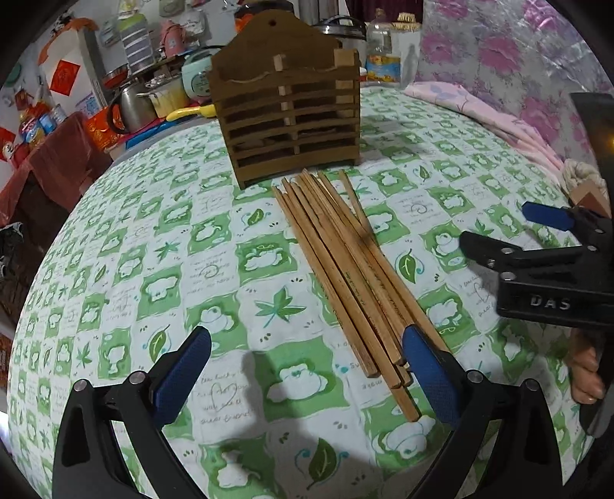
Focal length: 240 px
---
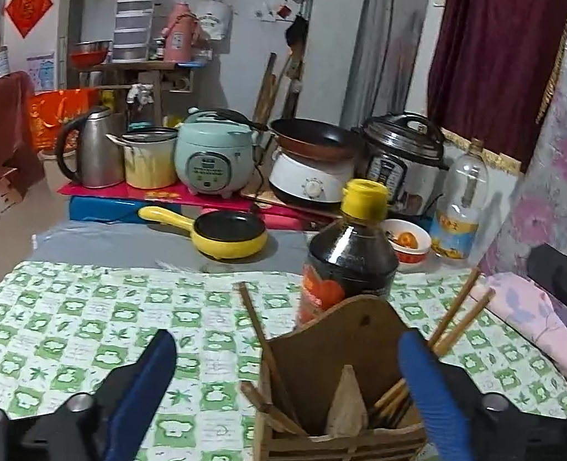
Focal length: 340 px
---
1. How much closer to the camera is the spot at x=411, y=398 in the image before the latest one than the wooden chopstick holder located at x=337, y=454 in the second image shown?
11 cm
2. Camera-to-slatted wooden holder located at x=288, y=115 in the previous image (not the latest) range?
20 cm
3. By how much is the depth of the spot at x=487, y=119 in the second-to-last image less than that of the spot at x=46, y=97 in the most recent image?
114 cm
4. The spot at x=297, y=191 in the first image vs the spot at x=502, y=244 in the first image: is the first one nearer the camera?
No
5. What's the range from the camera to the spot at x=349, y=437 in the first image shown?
9 cm
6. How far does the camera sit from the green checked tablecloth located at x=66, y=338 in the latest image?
38 cm
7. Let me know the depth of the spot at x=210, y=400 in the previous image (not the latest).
11 cm
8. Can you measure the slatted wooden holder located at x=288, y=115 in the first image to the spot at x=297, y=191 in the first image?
8 cm
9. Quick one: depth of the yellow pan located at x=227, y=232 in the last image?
65 cm
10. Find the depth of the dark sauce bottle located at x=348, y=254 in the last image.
24 cm
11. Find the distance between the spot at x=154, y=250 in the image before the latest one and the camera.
19 cm
